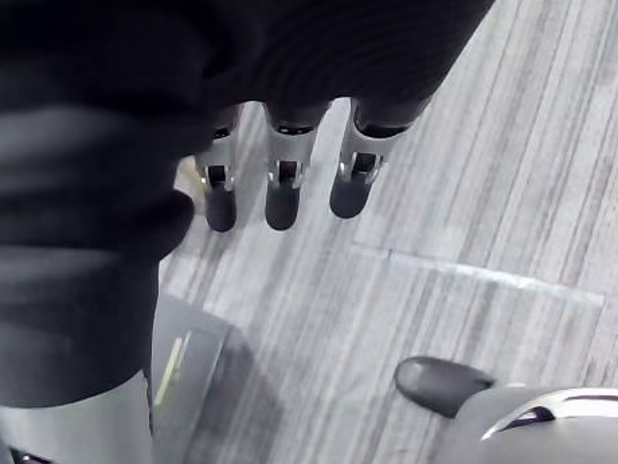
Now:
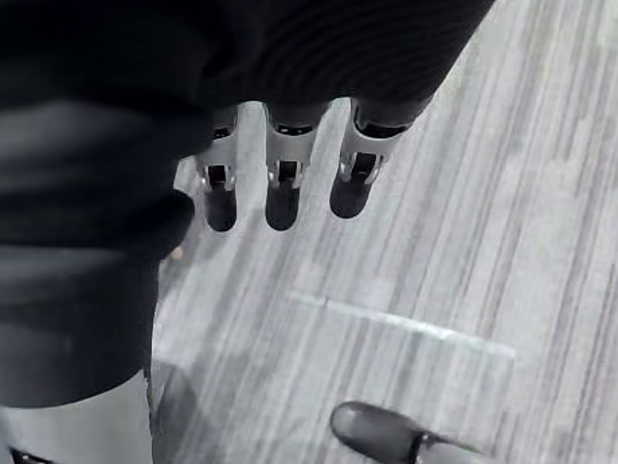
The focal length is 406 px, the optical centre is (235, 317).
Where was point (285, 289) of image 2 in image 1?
[344, 244]
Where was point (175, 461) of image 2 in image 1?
[234, 418]
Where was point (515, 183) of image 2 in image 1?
[605, 116]
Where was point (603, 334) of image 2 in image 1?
out of view
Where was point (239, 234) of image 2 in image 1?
hidden
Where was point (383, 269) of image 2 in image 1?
[453, 217]
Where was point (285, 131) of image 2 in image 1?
on the gripper
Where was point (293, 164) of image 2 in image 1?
on the gripper
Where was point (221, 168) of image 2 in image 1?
on the gripper
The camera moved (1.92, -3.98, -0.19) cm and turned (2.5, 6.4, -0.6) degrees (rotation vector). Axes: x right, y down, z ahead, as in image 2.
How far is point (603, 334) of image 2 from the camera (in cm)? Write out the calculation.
Match in image 1: out of view, so can't triangulate
Depth ≈ 51.7 cm
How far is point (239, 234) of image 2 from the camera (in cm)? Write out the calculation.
Match in image 1: hidden, so can't triangulate
Depth ≈ 71.3 cm
